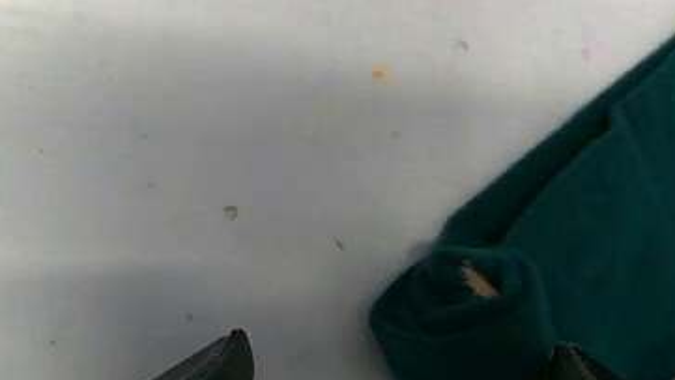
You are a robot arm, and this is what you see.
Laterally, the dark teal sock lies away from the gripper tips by 6.6 cm to the right.
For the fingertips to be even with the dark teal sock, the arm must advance 5.8 cm.
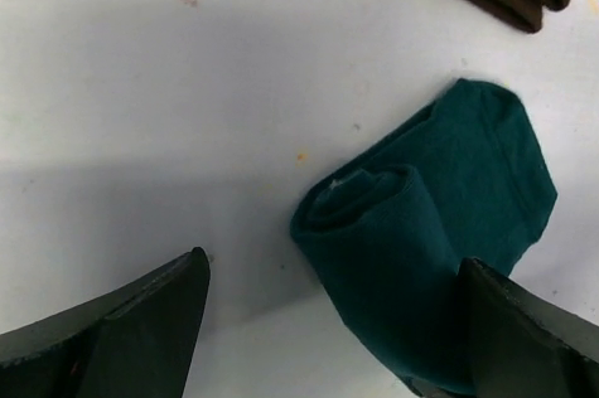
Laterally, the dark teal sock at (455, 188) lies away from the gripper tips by 4.4 cm to the right.
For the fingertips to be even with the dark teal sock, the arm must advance 4.1 cm.
